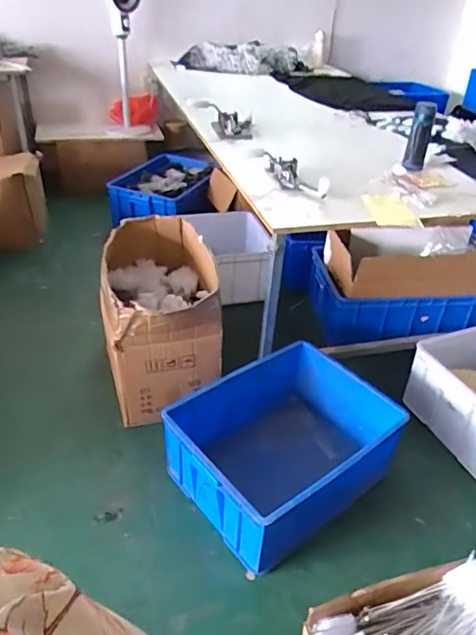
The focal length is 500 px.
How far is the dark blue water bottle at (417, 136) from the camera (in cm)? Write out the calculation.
Edges: (427, 102), (410, 171)
True span ≈ 22.8 cm
Span in pixels = √((427 - 410)² + (171 - 102)²) = 71 px
Depth = focal length · true span / span in pixels = 500 · 22.8 / 71 = 160.6 cm
